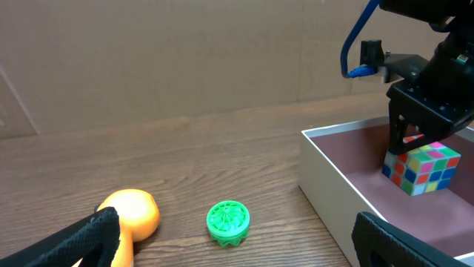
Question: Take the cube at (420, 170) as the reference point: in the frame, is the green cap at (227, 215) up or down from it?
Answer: down

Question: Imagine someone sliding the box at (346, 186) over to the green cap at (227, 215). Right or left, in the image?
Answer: left

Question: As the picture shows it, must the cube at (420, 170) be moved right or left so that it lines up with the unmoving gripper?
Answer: left

